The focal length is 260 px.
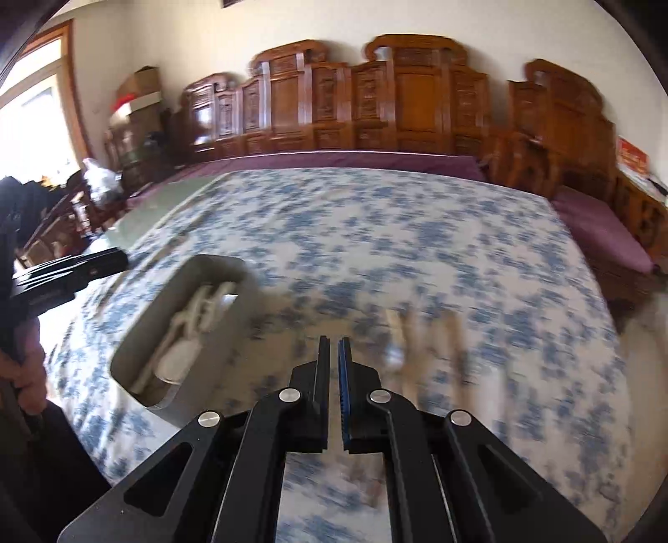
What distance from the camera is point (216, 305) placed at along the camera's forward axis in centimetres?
29.6

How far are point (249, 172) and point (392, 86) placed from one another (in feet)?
2.753

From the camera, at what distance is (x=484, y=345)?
0.238m

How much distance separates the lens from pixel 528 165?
506 millimetres

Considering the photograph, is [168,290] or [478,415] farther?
[168,290]

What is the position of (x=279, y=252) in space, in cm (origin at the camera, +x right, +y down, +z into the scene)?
(-8.2, -4.5, 39.4)

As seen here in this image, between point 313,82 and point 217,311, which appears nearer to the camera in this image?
point 217,311

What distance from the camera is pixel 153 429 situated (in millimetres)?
195

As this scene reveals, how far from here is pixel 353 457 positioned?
17.9cm

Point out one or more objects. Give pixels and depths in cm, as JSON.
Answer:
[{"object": "tray", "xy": [217, 267], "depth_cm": 32.8}, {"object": "chopsticks", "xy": [456, 348], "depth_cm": 24.2}]

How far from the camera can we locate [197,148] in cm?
151.1

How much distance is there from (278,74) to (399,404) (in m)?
1.607

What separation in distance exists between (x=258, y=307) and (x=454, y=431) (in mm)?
283

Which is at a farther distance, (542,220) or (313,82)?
(313,82)

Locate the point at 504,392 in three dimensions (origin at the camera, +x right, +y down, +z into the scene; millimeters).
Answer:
(169, 108, 195)

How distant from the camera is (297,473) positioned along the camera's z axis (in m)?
0.171

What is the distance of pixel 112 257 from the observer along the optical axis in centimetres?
15.7

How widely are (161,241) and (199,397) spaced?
1.428 ft
